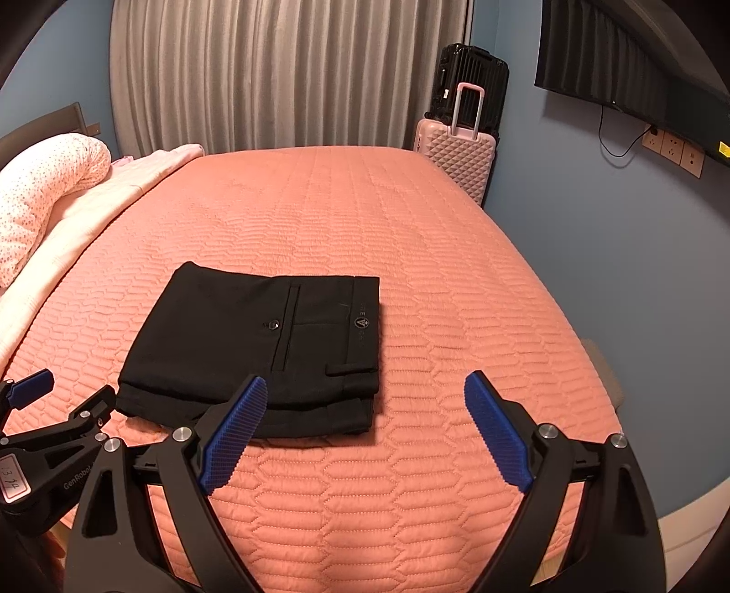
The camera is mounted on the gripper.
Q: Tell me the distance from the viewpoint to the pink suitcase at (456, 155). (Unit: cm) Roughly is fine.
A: 133 cm.
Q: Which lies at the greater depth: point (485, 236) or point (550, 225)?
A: Probably point (550, 225).
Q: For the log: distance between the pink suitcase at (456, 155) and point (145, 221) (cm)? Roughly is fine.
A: Estimated: 144 cm.
